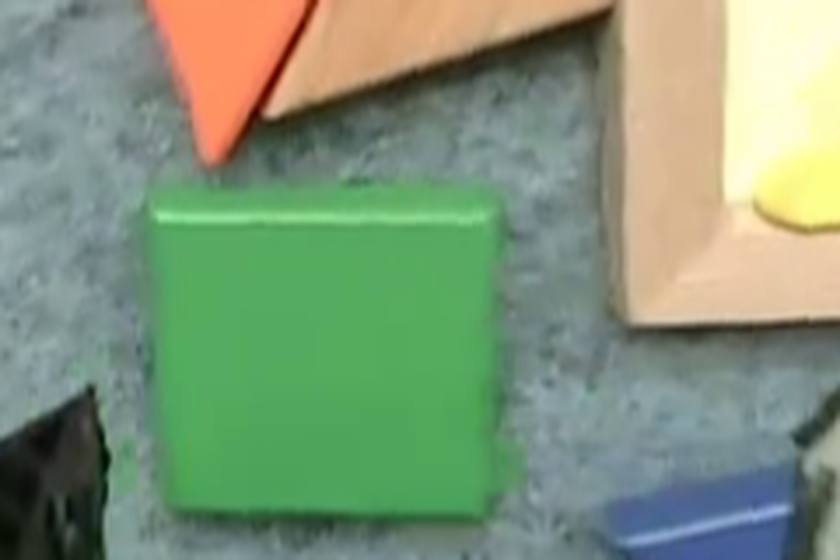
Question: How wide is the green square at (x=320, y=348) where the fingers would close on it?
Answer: 1.4 inches

